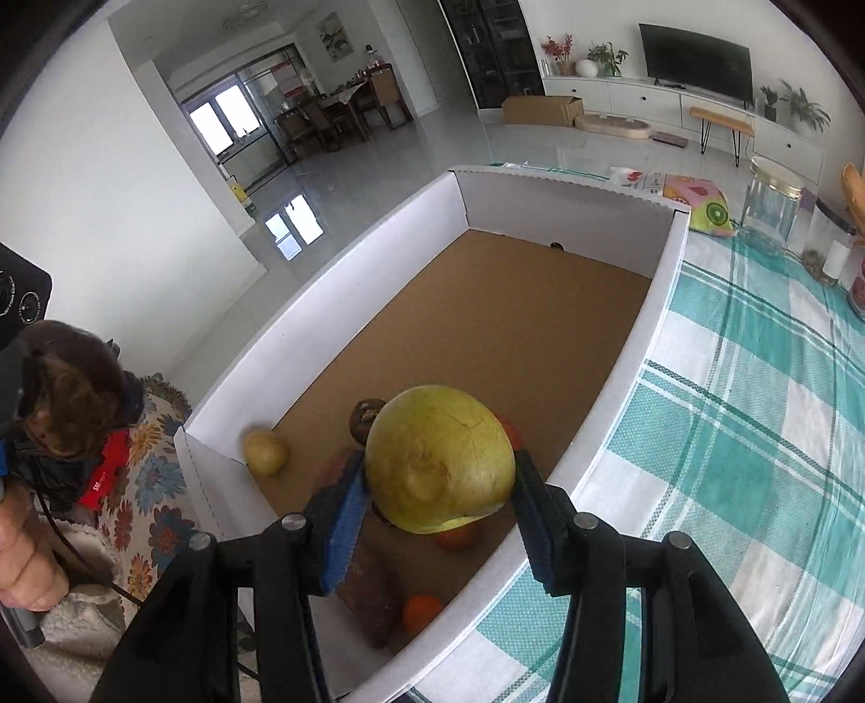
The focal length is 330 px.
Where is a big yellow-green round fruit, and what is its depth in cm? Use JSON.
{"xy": [439, 467], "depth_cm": 9.1}
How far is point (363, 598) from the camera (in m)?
0.197
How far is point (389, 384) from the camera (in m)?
0.339
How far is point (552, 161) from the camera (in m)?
1.643
